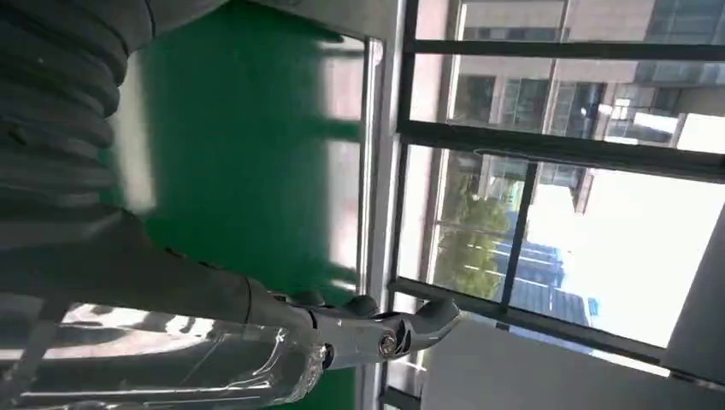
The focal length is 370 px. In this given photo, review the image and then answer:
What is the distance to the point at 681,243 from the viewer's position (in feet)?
7.356

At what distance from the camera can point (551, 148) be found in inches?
96.33

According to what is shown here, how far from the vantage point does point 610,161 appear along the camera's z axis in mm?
2315

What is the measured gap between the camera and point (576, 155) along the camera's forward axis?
2395 mm

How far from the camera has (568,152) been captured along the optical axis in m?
2.412

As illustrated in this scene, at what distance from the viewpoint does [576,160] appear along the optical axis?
7.826 feet

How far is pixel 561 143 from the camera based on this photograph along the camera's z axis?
2.432 m

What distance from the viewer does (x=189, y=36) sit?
461mm

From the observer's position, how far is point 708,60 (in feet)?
6.788
